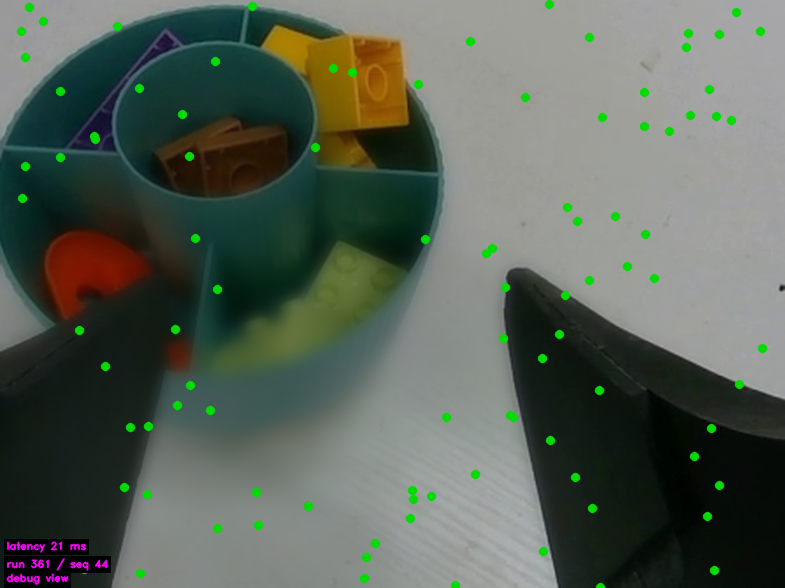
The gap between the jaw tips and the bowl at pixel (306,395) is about nine centimetres.
